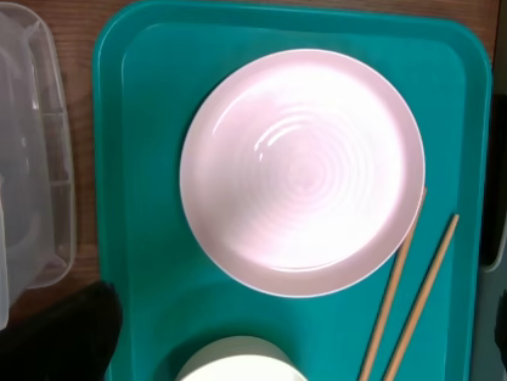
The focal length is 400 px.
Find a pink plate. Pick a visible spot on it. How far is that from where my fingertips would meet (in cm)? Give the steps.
Where the fingertips would meet: at (306, 303), depth ~ 9.5 cm
Pink plate: at (302, 167), depth ~ 30.9 cm
Ahead = object depth - fingertip depth = 30.9 - 9.5 = 21.4 cm
Right of the fingertips ~ -0.5 cm
Down from the fingertips ~ -3.0 cm
Straight-line distance = sqrt(ahead**2 + right**2 + down**2) = sqrt(21.4**2 + (-0.5)**2 + (-3.0)**2) = 21.6 cm
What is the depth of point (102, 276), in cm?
27.8
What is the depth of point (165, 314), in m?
0.302
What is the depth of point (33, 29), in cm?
25.6
